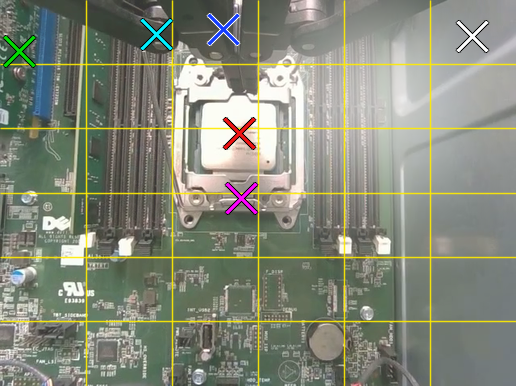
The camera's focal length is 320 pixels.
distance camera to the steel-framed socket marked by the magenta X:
0.18 meters
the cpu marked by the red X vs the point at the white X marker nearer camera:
The point at the white X marker
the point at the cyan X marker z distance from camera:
0.10 meters
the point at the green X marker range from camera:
0.17 meters
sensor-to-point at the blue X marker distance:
0.10 meters
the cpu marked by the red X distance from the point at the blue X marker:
0.09 meters
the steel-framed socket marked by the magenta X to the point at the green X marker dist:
0.14 meters
